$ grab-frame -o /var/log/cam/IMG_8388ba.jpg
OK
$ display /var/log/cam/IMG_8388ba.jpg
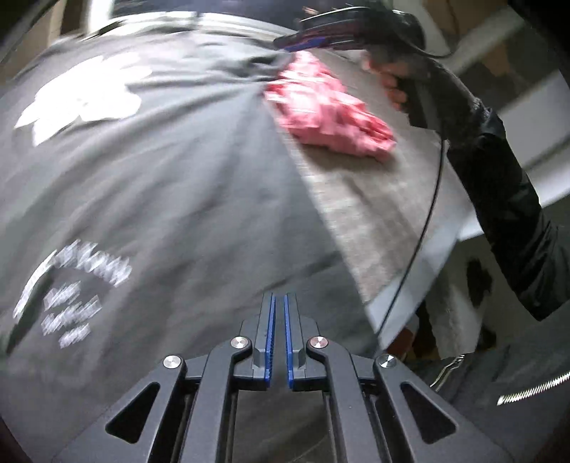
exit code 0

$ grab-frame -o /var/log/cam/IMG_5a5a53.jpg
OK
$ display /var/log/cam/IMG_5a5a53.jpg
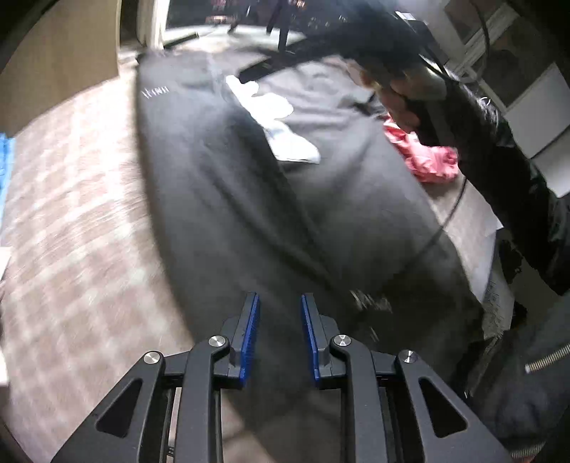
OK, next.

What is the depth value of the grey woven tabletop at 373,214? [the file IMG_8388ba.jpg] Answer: 28.0 cm.
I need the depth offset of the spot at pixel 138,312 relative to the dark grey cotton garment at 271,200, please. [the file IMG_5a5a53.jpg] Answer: -6.6 cm.
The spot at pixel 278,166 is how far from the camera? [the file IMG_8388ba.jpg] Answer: 21.5 cm.
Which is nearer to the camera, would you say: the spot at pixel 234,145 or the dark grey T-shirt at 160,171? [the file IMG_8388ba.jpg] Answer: The dark grey T-shirt at 160,171.
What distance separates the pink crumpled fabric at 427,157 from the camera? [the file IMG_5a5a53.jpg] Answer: 29.3 cm.
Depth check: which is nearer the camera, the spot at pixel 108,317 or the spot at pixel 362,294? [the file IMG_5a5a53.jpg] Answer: The spot at pixel 108,317.
